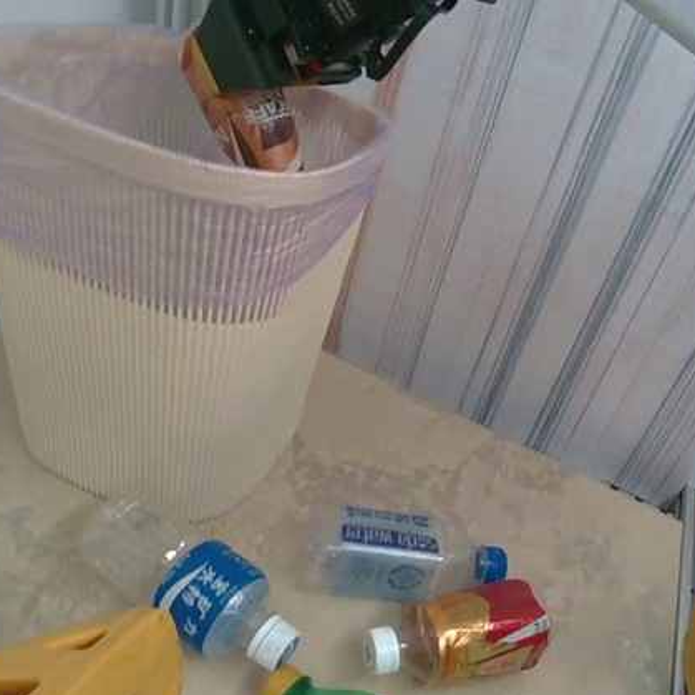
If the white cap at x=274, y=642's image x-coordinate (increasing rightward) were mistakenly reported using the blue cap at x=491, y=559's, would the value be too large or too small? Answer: too large
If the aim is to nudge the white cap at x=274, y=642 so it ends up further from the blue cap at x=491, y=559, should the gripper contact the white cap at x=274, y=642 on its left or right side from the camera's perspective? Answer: right
